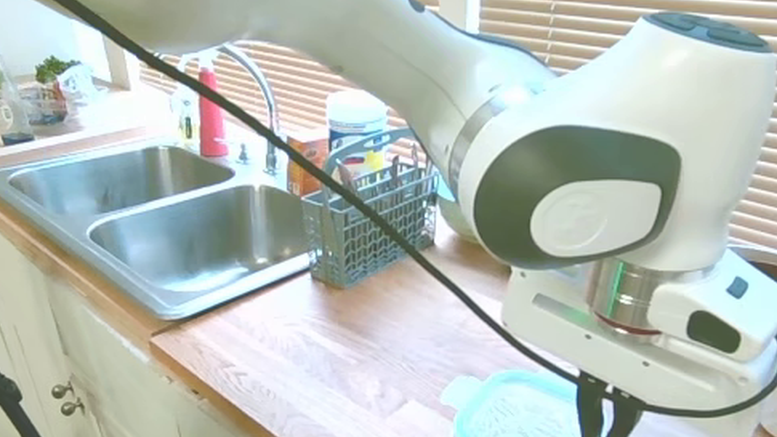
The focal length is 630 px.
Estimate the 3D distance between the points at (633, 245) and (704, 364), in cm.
12.3
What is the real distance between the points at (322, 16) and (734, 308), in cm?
29.0
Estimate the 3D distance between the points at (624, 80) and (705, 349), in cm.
17.8
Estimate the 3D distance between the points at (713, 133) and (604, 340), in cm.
17.5
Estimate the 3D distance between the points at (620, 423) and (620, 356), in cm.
7.0
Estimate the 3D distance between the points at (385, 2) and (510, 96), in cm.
9.3
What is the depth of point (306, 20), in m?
0.340
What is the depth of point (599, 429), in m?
0.521
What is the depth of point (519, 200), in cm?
31.5
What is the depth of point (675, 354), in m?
0.423
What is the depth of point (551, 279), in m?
0.463
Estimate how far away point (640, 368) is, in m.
0.445
